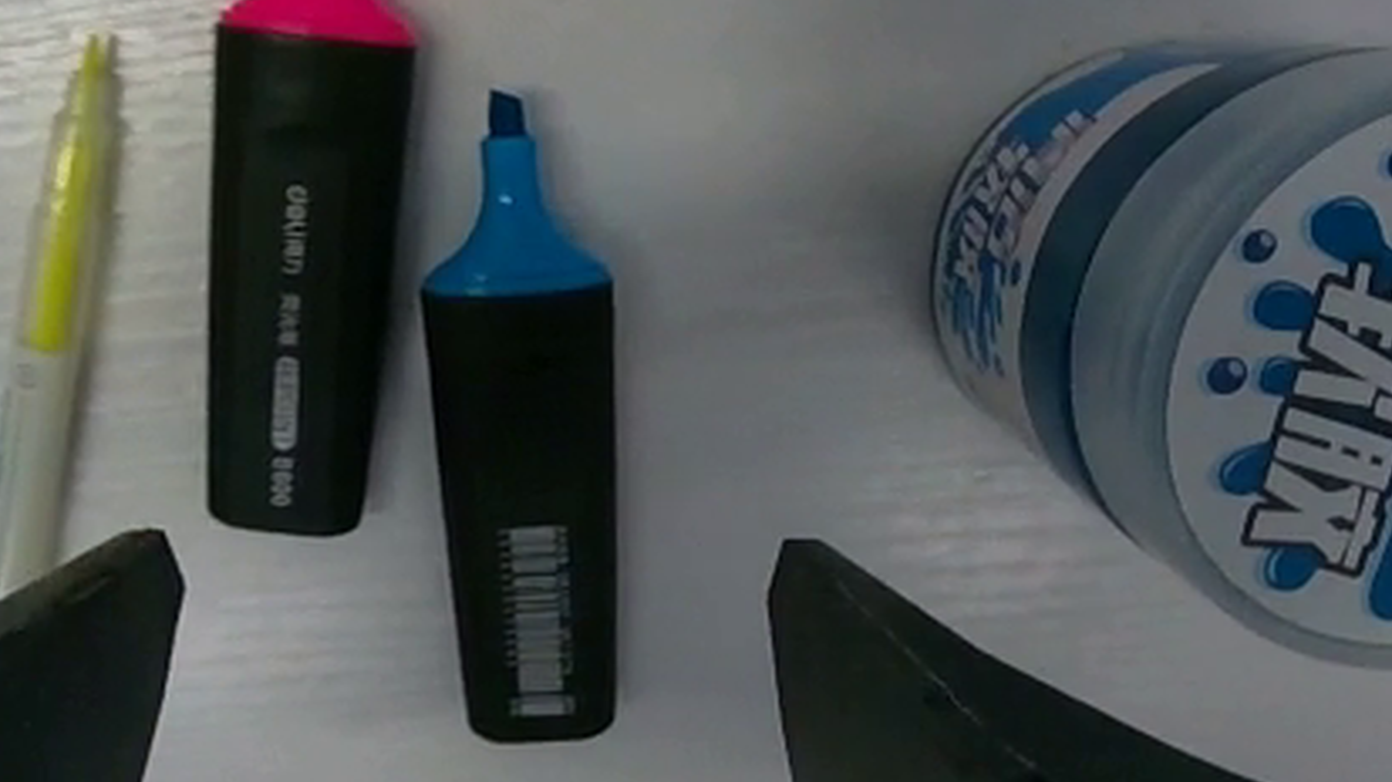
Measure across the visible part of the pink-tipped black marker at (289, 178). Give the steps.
Real size: about 2.6 cm
Edges: (212, 176), (398, 183)
Apparent size = sqrt((398 - 212)^2 + (183 - 176)^2) = 186 px
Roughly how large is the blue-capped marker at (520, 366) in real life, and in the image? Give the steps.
Real size: about 9.7 cm
Edges: (512, 99), (532, 739)
Apparent size = sqrt((532 - 512)^2 + (739 - 99)^2) = 640 px
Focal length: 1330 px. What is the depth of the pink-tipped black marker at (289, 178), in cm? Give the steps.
Depth = focal length * real size / apparent size = 1330 * 2.6 / 186 = 18.6 cm
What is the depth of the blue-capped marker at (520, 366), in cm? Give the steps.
Depth = focal length * real size / apparent size = 1330 * 9.7 / 640 = 20.2 cm
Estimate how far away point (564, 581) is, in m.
0.20
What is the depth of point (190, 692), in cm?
21.7
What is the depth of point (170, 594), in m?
0.15
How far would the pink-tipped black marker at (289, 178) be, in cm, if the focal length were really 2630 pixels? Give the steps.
Depth = focal length * real size / apparent size = 2630 * 2.6 / 186 = 36.8 cm
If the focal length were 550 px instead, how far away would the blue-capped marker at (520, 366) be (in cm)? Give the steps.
Depth = focal length * real size / apparent size = 550 * 9.7 / 640 = 8.3 cm
